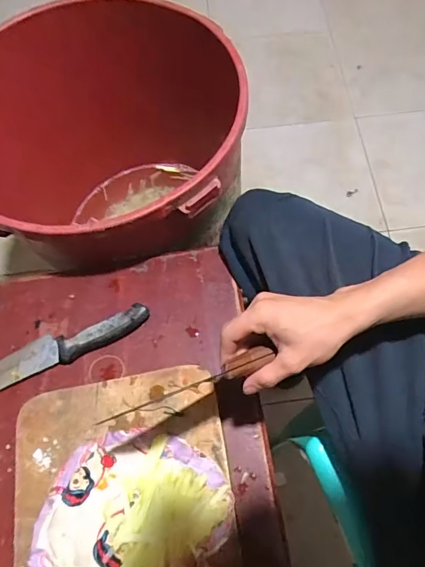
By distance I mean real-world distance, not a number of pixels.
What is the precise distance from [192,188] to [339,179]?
0.745 metres

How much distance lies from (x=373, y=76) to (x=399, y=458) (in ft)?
4.193

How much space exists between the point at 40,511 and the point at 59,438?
0.075 m

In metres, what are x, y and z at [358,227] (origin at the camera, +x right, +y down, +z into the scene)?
(0.187, -0.072, 0.514)

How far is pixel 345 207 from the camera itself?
1.110 m

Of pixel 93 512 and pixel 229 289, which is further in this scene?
pixel 229 289

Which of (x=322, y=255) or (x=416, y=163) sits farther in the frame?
(x=416, y=163)

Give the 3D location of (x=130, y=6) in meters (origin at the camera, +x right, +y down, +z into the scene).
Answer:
(-0.127, -0.444, 0.684)

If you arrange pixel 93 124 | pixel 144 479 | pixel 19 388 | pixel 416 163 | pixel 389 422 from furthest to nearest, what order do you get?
pixel 416 163, pixel 93 124, pixel 19 388, pixel 144 479, pixel 389 422

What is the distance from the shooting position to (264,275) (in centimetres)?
51.6

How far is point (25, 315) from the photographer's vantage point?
608 mm

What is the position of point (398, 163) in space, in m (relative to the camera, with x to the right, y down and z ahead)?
(0.531, -0.343, 1.141)

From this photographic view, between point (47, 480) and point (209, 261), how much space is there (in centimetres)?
33.4

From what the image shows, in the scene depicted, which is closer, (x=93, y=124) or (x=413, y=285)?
(x=413, y=285)

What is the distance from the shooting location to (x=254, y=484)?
484 millimetres

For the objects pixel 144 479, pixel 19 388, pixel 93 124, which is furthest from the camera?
pixel 93 124

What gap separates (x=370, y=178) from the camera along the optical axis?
1.139 metres

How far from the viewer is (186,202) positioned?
0.541 m

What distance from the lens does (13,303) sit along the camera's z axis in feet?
2.026

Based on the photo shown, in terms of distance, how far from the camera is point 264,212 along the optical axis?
543 mm

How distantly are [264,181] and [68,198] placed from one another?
1.662 ft

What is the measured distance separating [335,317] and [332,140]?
975 millimetres

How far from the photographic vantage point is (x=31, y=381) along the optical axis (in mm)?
560
